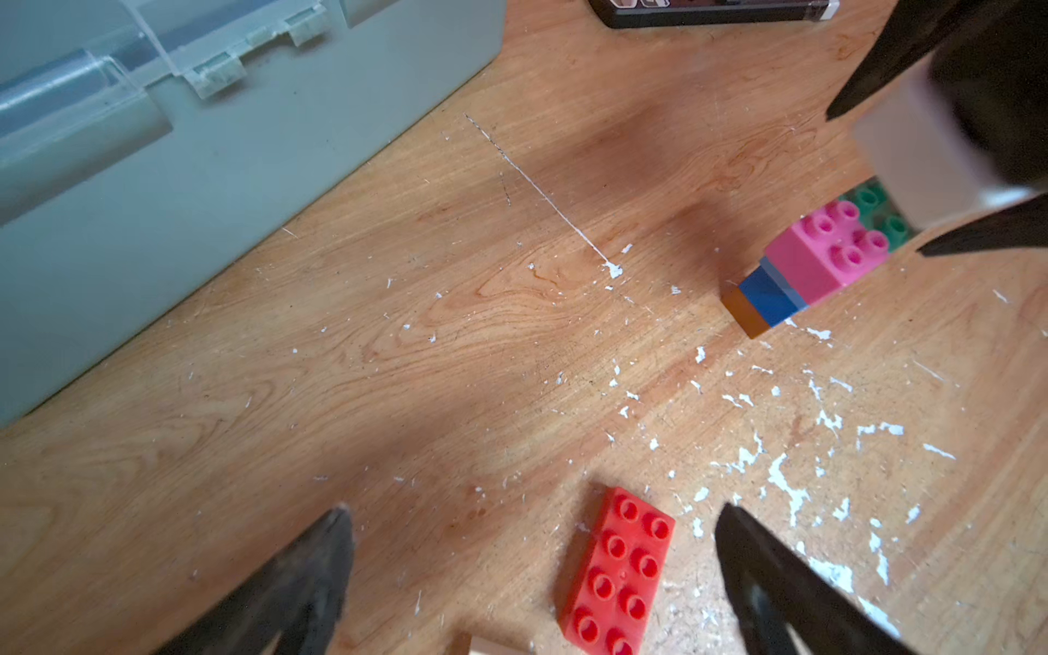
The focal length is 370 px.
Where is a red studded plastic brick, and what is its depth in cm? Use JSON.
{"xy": [617, 583], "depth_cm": 16.8}
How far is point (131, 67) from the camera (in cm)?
13.6
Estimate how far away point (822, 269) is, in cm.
16.1
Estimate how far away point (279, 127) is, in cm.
19.7
